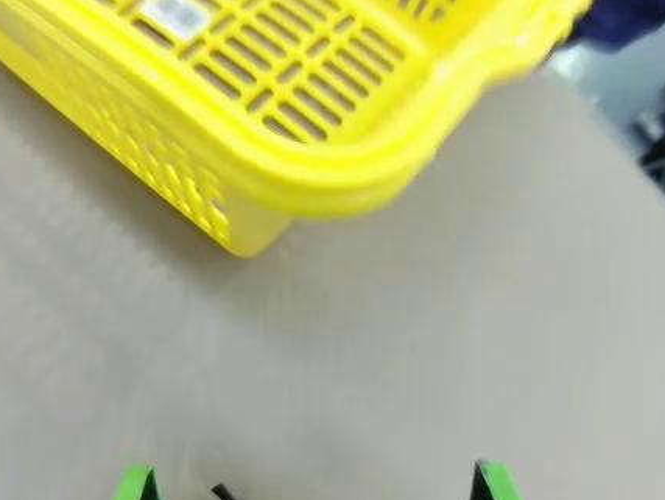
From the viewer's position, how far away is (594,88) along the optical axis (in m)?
1.684

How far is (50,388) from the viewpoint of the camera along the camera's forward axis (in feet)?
0.832

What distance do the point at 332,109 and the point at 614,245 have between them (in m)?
0.210

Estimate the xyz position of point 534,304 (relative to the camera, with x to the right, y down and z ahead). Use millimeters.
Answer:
(123, 31, 327)

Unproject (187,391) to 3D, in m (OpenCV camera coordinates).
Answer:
(-0.072, 0.070, 0.270)

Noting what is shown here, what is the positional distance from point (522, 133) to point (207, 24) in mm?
215

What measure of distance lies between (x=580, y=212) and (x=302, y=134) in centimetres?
19.1

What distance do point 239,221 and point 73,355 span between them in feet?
0.391

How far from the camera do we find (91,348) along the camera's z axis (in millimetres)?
264

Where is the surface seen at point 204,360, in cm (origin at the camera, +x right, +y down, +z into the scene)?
(-6.4, 5.5, 27.6)

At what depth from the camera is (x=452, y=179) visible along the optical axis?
33.7cm

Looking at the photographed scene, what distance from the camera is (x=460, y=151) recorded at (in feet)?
1.129

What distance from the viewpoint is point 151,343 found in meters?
0.272

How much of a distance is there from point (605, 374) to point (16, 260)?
356mm

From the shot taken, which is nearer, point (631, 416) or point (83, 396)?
point (83, 396)

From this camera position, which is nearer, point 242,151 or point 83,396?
point 242,151

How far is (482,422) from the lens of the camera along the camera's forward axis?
0.983 ft

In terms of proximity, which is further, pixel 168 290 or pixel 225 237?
pixel 168 290

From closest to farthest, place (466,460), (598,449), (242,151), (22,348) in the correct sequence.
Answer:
(242,151) < (22,348) < (466,460) < (598,449)

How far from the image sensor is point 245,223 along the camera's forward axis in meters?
0.222

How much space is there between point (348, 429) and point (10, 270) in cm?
19.9

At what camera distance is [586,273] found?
0.343 m

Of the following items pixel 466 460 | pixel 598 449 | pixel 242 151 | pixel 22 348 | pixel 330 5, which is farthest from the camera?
pixel 330 5
